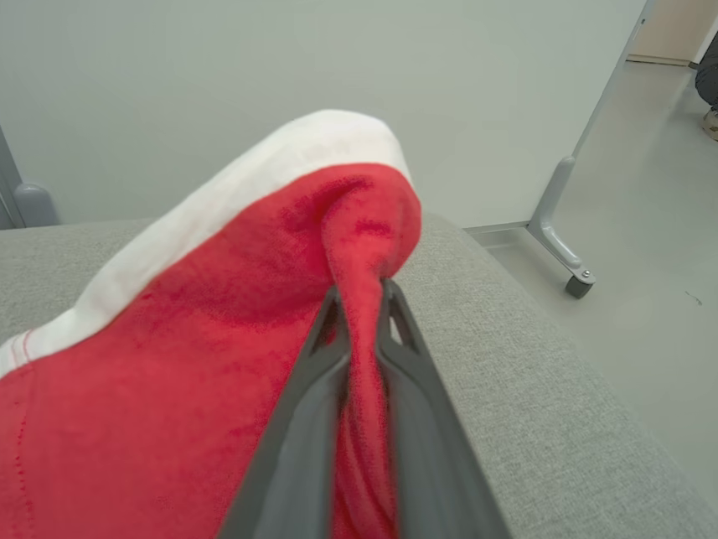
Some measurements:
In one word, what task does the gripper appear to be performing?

Grasping

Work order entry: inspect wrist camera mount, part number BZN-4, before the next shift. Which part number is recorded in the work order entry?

The recorded part number is BZN-4.

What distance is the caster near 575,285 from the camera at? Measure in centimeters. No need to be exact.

95

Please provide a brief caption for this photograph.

Gripper holding red and white fabric

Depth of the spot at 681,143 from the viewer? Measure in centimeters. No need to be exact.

187

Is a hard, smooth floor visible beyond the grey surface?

Yes, a smooth floor is visible beyond the grey surface.

